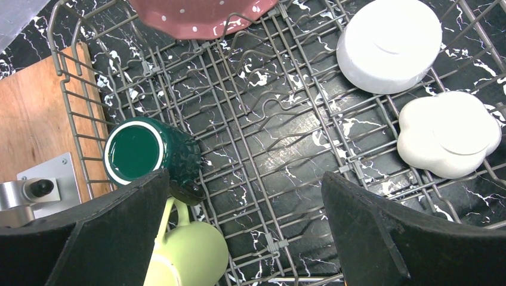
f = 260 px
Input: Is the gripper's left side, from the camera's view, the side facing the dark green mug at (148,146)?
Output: Yes.
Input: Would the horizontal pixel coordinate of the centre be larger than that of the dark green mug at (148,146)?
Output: Yes.
